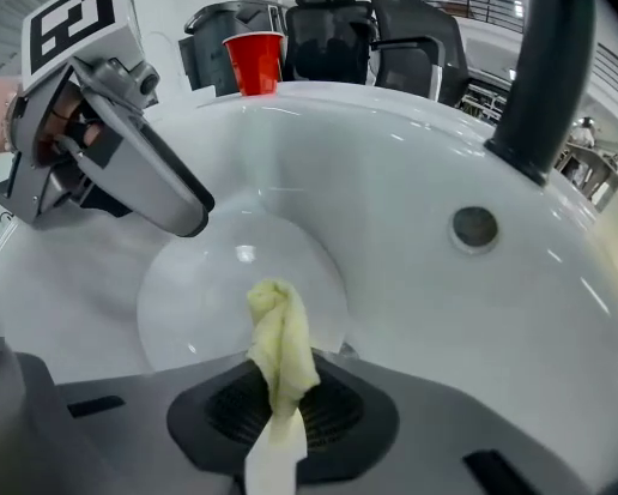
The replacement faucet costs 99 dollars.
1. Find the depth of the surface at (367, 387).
2.4 in
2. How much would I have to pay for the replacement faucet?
The replacement faucet costs 99 dollars.
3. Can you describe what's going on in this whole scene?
A gripper holds a pale yellow cloth over a glossy white basin with a round white plate in it. Another gripper with a black-and-white marker reaches in from the left. A red cup stands on the rim, with dark office chairs behind it.
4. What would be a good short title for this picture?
Robot grippers at the sink
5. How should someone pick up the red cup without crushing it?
Grip its sides gently
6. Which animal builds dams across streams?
The beaver
